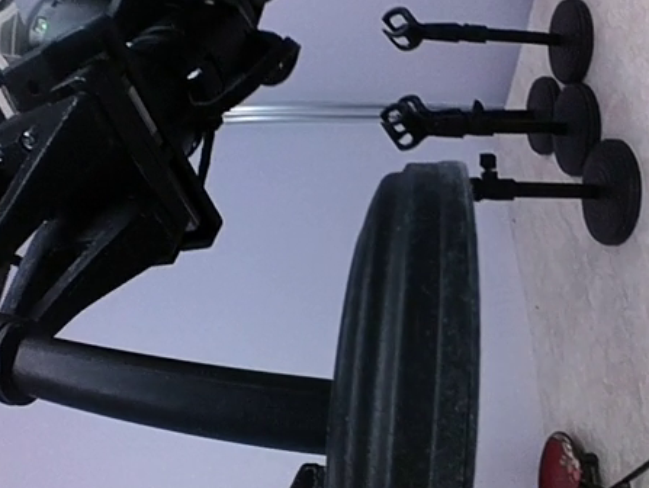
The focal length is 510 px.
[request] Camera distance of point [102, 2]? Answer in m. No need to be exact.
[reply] It's about 0.23m away.
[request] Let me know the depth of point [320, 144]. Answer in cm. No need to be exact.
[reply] Maybe 98cm.
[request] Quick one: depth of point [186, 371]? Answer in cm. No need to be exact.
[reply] About 11cm.
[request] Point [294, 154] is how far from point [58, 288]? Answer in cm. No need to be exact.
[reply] Roughly 85cm.
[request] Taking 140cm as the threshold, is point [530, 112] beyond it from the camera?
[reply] No.
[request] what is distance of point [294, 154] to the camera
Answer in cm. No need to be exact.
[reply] Depth: 98cm.
